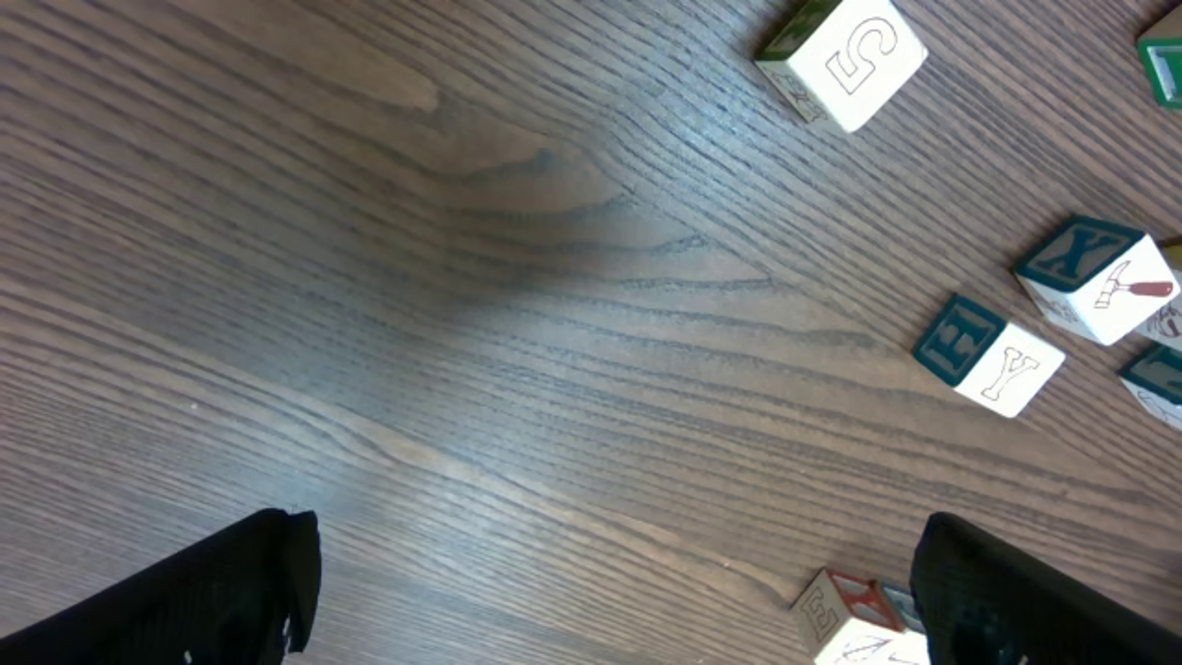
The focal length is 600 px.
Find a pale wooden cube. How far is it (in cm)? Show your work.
Position in the image: (1097, 279)
Edge pixels: (1059, 229), (1137, 325)
Apparent span = sqrt((1137 - 1059)^2 + (325 - 229)^2) = 124 px
True span ≈ 4.2 cm
Depth = focal length * true span / apparent span = 600 * 4.2 / 124 = 20.3 cm
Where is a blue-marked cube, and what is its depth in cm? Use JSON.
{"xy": [1151, 377], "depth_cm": 24.4}
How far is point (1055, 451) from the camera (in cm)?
27.2
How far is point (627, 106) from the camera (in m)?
0.19
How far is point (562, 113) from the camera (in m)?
0.19
